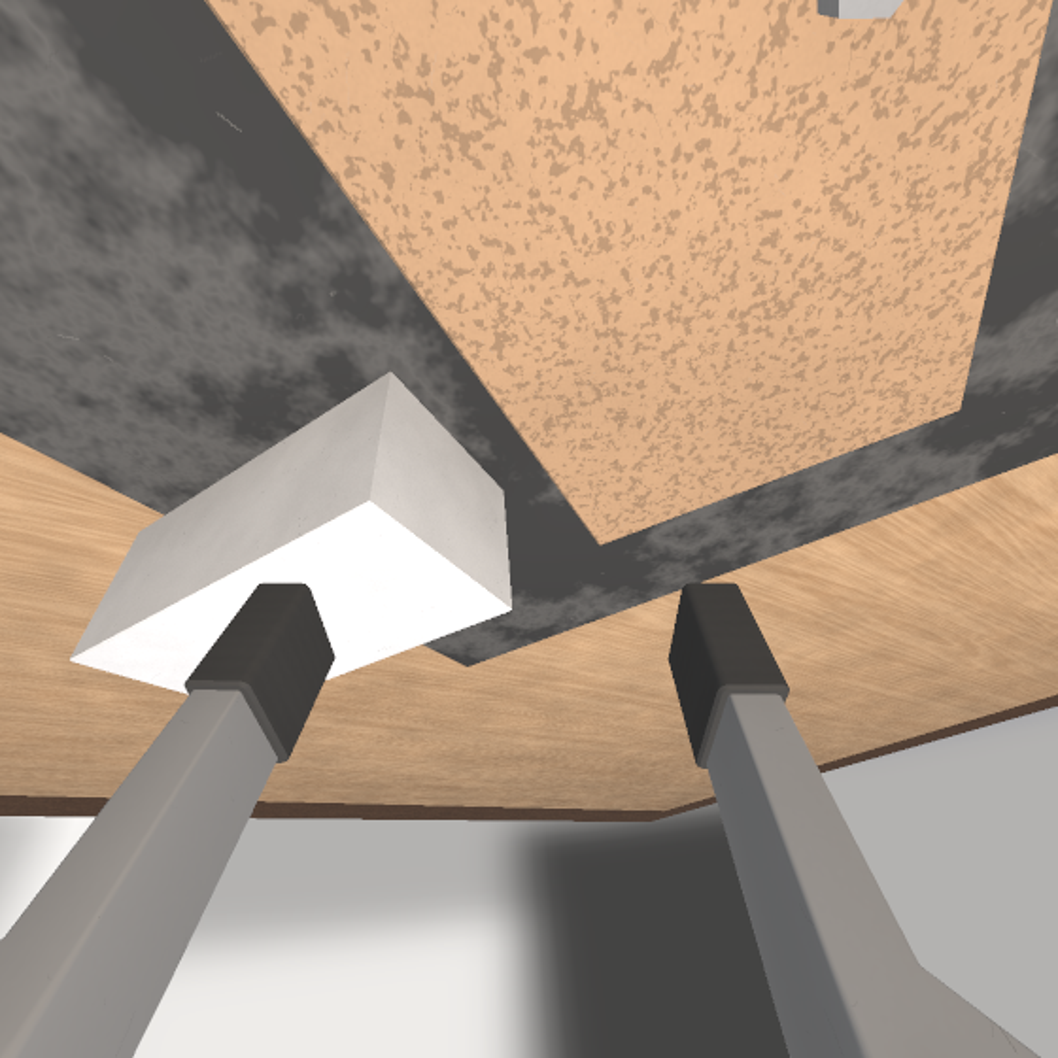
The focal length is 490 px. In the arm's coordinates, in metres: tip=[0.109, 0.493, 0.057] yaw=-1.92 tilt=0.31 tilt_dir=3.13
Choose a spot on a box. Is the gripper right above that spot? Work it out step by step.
Box: pixel (325, 526)
Where the gripper would land: (483, 347)
Error right in the picture ≈ -0.045 m
Error up in the picture ≈ -0.013 m
Picture right, in the arm's axes = (cos(yaw), sin(yaw)) = (cos(-1.92), sin(-1.92)) = (-0.342, -0.940)
Picture up, in the arm's axes = (-sin(yaw), cos(yaw)) = (0.940, -0.342)
Move = error right · picture right + error up · picture up = -0.045 · (-0.342, -0.940) + (-0.013) · (0.940, -0.342) = (0.003, 0.047) m
New position = tip + move = (0.109, 0.493) + (0.003, 0.047) = (0.112, 0.540) m
Length of the move = √(0.003² + 0.047²) = 0.047 m
Lined up (within 0.02 m)? 0.047 ≥ 0.02, so no
